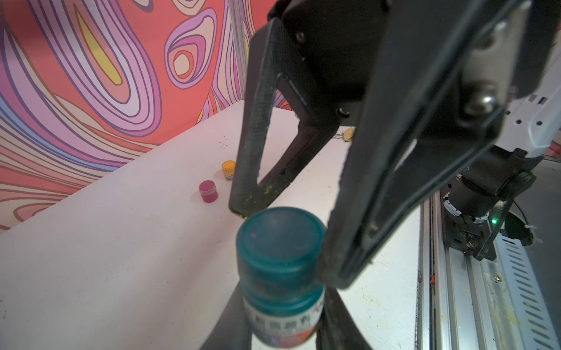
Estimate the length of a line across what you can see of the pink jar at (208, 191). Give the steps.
Real size ≈ 4.6 cm
Opposite edges: (205, 180), (211, 202)
Size in the image = sqrt((211 - 205)^2 + (202 - 180)^2) = 23 px
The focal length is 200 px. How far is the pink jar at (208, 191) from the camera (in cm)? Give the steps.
Depth = focal length * real size / size in the image = 200 * 4.6 / 23 = 40.0 cm
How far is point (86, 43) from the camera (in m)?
0.427
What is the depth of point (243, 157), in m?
0.085
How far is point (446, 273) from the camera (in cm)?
31.0
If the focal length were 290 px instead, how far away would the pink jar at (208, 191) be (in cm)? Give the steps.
Depth = focal length * real size / size in the image = 290 * 4.6 / 23 = 58.0 cm
